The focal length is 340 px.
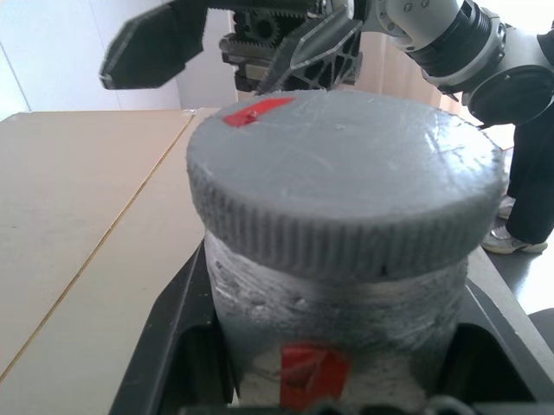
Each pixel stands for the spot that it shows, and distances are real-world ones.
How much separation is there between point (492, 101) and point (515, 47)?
0.040 metres

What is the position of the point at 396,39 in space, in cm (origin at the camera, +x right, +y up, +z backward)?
(8.3, 12.0, -23.8)

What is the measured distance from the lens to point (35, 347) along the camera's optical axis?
0.249 meters

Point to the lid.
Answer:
(346, 185)

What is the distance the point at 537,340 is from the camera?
0.230 metres

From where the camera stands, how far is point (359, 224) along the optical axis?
50 mm

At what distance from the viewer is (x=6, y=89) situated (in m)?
0.704

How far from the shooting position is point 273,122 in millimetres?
62

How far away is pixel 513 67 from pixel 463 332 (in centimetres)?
27.0

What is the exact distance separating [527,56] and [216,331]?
1.011ft

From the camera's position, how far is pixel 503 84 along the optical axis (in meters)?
0.257

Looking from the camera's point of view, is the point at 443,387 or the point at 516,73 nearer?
the point at 443,387

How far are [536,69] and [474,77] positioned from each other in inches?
1.80

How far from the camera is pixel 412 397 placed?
65 millimetres

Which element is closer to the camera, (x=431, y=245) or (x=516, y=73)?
(x=431, y=245)

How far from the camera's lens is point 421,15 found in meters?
0.219

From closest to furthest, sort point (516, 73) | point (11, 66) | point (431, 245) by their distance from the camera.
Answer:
point (431, 245), point (516, 73), point (11, 66)

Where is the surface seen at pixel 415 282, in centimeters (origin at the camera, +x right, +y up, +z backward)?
(2.2, -1.2, -5.5)
